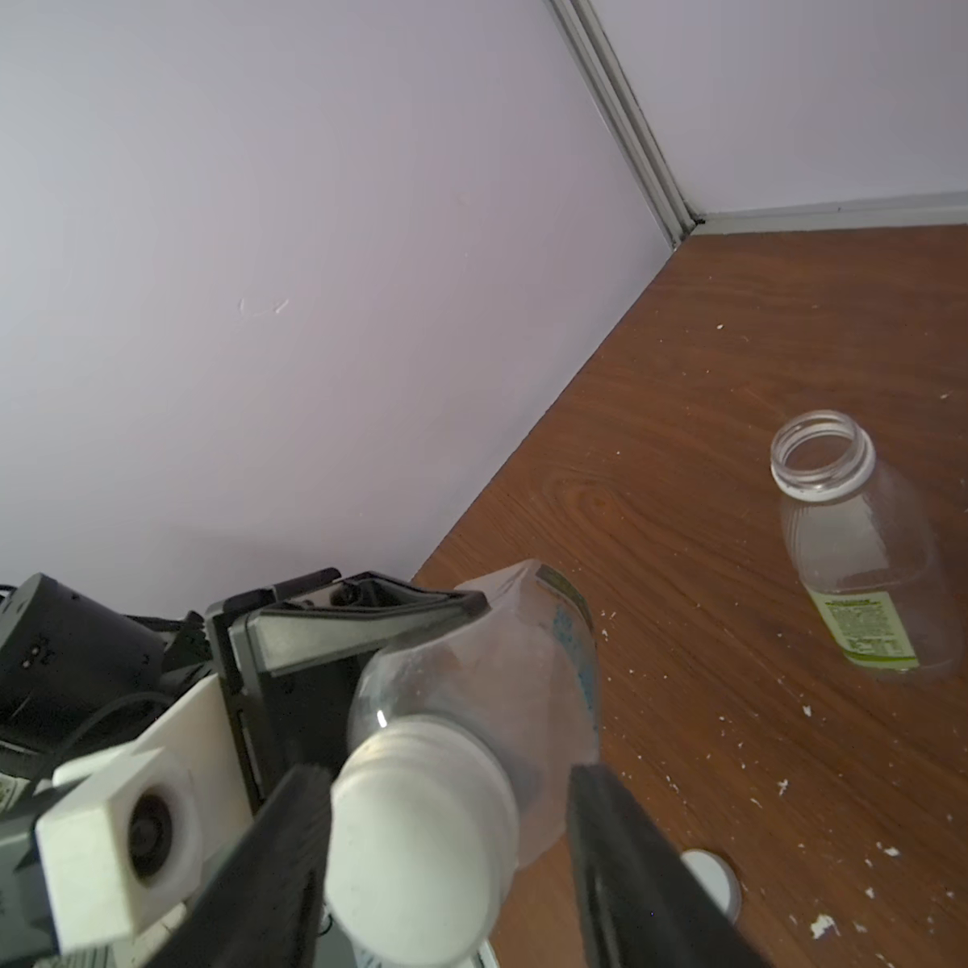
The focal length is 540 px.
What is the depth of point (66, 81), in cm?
47.6
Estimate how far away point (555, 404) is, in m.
0.747
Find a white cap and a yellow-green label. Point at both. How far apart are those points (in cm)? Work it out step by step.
White cap: pixel (423, 841), depth ≈ 10.5 cm
Yellow-green label: pixel (863, 623), depth ≈ 30.3 cm
Offset in the image plane ≈ 24.5 cm
Depth offset = 30.3 − 10.5 = 19.8 cm
Total distance = √(offset in the image plane² + depth offset²) = √(24.5² + 19.8²) = 31.5 cm
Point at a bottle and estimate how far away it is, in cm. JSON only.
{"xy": [853, 515], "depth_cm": 26.1}
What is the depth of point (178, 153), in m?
0.525
